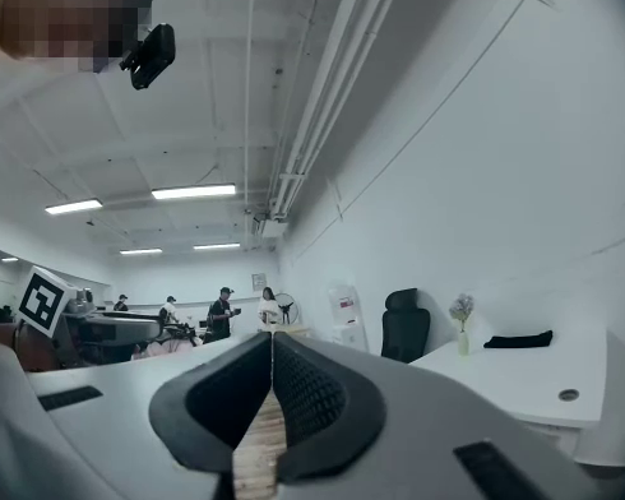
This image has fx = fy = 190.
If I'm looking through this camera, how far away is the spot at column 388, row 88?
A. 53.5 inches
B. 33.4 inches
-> A
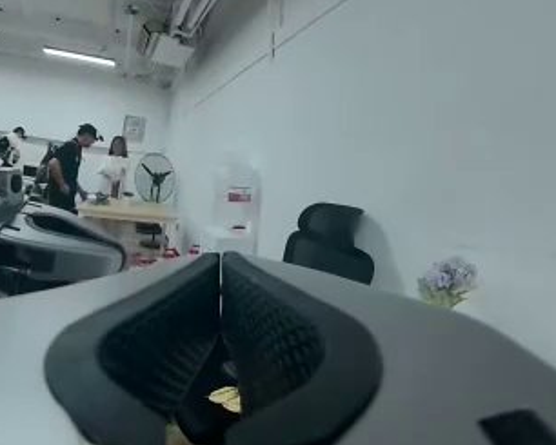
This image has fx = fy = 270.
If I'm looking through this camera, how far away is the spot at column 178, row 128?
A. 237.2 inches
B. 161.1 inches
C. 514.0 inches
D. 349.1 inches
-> B
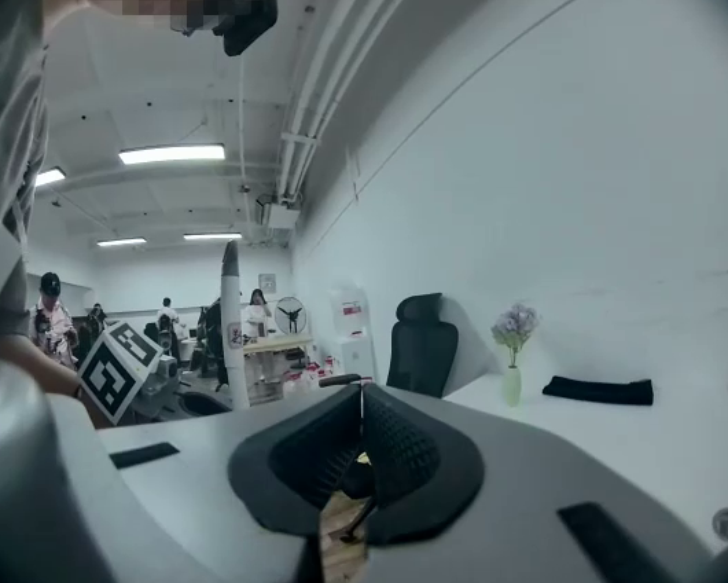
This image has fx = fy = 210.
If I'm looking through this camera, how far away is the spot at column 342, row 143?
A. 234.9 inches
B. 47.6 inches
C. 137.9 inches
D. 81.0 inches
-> D
